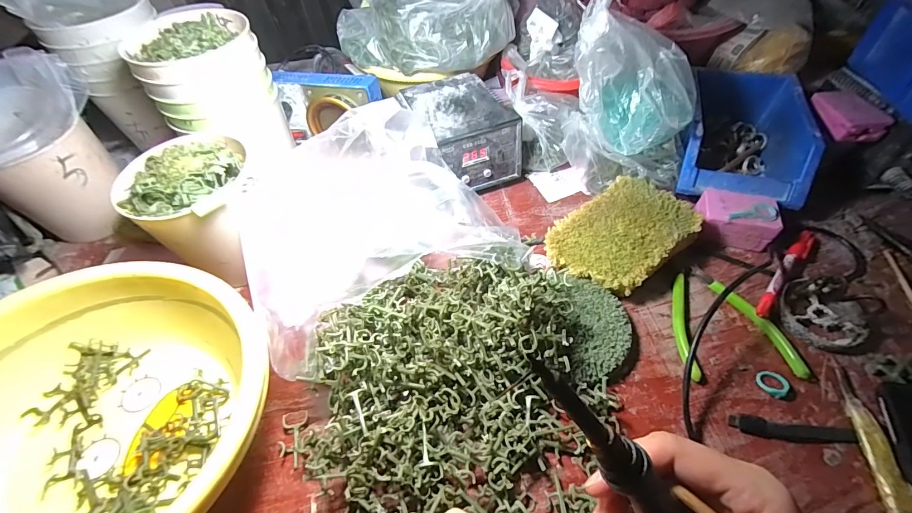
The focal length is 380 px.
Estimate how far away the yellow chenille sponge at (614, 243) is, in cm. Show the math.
Edges: (573, 274), (670, 191)
Physical span ≈ 12.8 cm
Apparent span = √((670 - 573)² + (274 - 191)²) = 128 px
Distance from the camera = focal length × physical span / apparent span = 380 × 12.8 / 128 = 38.0 cm
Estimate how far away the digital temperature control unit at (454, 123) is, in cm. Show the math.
Edges: (436, 80), (513, 181)
Physical span ≈ 15.7 cm
Apparent span = √((513 - 436)² + (181 - 80)²) = 127 px
Distance from the camera = focal length × physical span / apparent span = 380 × 15.7 / 127 = 47.0 cm
